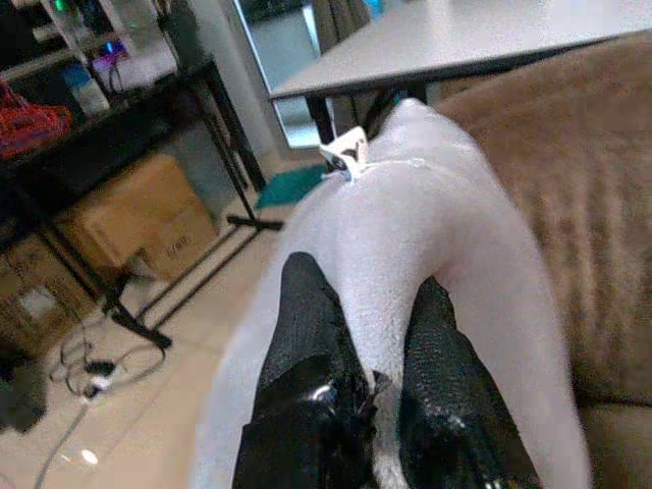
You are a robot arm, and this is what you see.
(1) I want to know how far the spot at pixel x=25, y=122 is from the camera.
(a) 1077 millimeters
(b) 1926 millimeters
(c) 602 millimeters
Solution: a
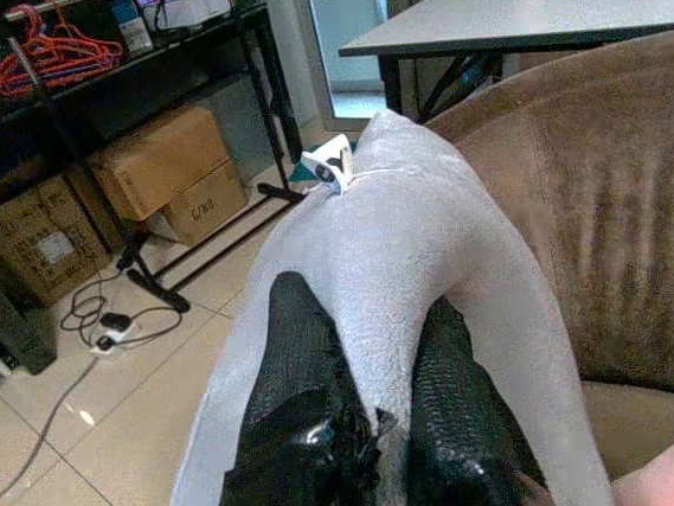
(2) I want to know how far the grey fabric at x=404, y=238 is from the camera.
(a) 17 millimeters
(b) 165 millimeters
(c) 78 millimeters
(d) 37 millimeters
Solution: c
